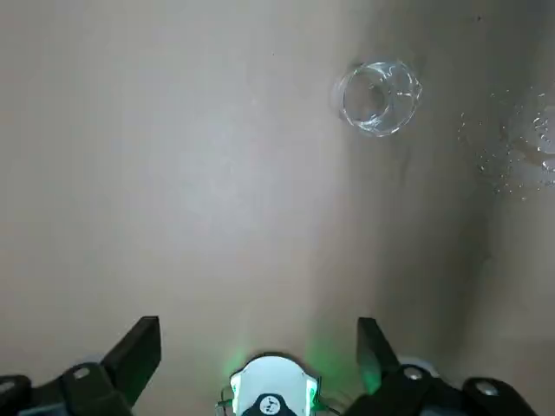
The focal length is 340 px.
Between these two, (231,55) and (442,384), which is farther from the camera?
(231,55)

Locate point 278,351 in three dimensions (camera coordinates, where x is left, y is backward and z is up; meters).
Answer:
(0.000, -0.704, -0.291)

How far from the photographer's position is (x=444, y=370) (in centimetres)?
70.4

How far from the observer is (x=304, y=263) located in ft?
2.065

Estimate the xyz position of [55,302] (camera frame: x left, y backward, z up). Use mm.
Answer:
(458, -682, -183)

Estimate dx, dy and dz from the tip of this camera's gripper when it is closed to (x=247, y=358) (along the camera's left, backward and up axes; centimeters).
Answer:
(5.9, -55.9, -26.0)

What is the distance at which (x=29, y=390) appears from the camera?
9.5 centimetres

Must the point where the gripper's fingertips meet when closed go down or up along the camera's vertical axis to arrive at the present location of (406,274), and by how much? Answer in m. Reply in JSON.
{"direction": "down", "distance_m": 0.065}

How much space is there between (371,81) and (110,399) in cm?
53.4

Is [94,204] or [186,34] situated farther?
[94,204]

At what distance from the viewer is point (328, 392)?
740 millimetres

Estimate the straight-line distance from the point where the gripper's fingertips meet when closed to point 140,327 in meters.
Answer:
0.053

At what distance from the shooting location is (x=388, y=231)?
1.975ft

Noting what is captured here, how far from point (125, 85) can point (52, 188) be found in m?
0.235

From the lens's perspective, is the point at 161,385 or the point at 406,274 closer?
the point at 406,274

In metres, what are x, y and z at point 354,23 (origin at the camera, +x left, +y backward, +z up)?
(-0.110, -0.490, 0.277)

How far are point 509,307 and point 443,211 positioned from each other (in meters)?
0.252

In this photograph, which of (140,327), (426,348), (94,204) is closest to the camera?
(140,327)

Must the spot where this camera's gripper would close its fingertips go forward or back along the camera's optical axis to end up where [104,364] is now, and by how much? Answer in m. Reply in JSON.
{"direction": "back", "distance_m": 0.049}

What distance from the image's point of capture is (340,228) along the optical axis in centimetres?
60.3

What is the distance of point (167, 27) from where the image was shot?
1.637 ft

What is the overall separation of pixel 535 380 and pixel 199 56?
0.905m

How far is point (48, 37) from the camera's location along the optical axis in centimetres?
50.8

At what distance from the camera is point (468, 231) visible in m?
0.596

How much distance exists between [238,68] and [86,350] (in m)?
0.664

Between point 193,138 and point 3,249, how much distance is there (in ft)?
1.464

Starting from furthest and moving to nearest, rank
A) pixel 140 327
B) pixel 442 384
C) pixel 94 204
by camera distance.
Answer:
pixel 94 204 → pixel 140 327 → pixel 442 384
